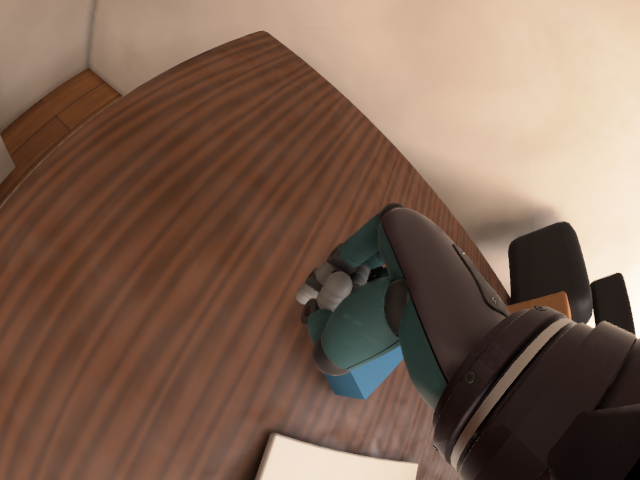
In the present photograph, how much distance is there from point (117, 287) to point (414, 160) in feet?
2.499

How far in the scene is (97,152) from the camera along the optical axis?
0.165 meters

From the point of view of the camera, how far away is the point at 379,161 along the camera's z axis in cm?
39.7

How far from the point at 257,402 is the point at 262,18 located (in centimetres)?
79.7

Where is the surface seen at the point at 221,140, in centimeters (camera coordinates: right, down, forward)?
(-9.6, -9.7, 24.3)

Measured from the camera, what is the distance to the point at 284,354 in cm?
21.5

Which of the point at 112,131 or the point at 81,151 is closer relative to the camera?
the point at 81,151

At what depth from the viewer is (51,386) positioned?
9.8cm

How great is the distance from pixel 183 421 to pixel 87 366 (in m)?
0.078

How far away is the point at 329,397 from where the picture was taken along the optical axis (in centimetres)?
22.5

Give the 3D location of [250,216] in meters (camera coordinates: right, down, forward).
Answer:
(-0.062, -0.021, 0.238)

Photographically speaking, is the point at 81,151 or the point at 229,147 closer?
the point at 81,151

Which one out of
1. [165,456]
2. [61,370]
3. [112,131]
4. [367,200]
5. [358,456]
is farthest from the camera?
[367,200]

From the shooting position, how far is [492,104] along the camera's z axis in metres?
0.515

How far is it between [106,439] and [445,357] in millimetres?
213

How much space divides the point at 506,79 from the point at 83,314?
798mm

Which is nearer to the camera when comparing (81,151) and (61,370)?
(61,370)

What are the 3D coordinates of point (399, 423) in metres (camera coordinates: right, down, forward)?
(0.094, 0.216, 0.262)

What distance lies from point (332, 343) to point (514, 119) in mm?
717

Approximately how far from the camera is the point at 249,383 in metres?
0.189

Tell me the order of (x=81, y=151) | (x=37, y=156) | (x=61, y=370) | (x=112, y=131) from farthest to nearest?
(x=37, y=156) → (x=112, y=131) → (x=81, y=151) → (x=61, y=370)

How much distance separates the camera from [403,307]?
9.1cm

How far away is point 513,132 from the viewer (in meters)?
0.539
